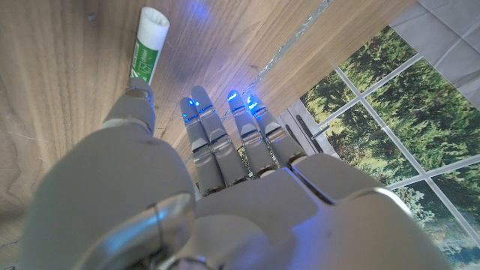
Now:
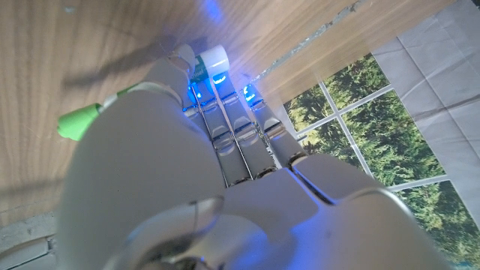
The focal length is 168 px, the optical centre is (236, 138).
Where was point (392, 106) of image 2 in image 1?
[425, 77]
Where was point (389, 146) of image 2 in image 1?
[429, 121]
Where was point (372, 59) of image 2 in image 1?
[391, 32]
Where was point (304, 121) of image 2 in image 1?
[324, 111]
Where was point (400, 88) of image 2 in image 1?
[431, 54]
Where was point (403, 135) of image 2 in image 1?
[445, 106]
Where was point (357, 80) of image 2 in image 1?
[377, 57]
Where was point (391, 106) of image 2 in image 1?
[423, 77]
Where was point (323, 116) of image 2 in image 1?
[345, 102]
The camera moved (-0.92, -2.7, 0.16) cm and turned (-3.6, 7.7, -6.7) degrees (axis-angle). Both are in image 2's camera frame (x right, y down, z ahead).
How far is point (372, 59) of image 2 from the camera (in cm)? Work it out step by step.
Same point in image 1: (391, 32)
Lens distortion: small, but non-square pixels can throw off triangulation
Depth by eye ≈ 38.6 cm
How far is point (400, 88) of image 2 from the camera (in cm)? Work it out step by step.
Same point in image 1: (431, 54)
Lens distortion: small, but non-square pixels can throw off triangulation
Depth by eye ≈ 36.3 cm
